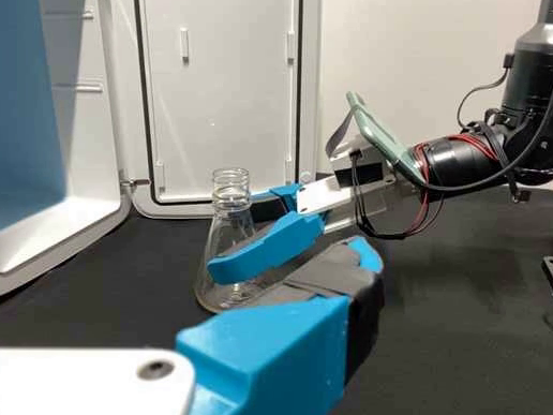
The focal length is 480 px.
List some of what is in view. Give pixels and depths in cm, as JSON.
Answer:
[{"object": "open door", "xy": [222, 74], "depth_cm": 62.8}]

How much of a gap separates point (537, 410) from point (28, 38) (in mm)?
647

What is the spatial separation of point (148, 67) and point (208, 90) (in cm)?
7.8

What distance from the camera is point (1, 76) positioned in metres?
0.61

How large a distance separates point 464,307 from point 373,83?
1.457ft

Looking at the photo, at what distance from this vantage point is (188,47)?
1.999ft

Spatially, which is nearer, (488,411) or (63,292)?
(488,411)

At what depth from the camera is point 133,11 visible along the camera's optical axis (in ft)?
1.91

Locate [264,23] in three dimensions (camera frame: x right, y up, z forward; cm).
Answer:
(-1.6, 23.6, 61.6)

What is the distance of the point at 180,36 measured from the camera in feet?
1.98

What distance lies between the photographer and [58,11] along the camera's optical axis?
1.900 feet

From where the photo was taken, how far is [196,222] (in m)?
0.66

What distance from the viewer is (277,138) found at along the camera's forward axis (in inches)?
26.40

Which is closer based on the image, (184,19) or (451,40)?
(184,19)

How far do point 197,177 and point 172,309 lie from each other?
249 mm

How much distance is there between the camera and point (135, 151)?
2.095 ft

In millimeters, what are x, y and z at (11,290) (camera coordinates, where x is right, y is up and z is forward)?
(-256, -80, 477)

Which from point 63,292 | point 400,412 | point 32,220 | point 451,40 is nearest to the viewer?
point 400,412
